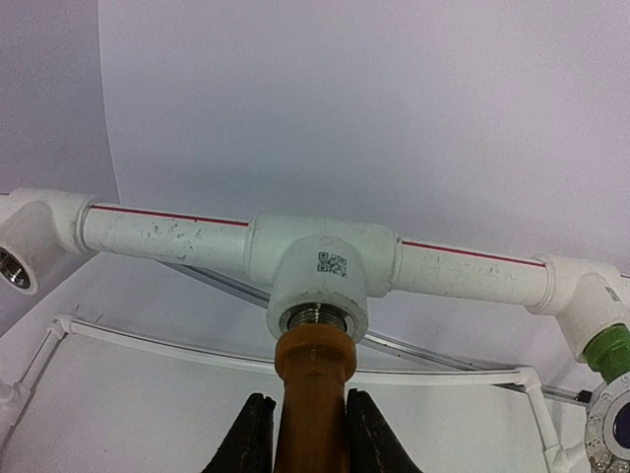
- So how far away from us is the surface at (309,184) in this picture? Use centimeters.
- 51.6 cm
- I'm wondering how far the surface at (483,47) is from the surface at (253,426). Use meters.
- 0.425 m
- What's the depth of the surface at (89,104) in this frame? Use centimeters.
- 56.8 cm
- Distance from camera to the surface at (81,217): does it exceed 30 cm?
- No
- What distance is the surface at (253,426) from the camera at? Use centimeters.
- 7.3 cm
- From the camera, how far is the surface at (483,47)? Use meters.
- 0.319 m
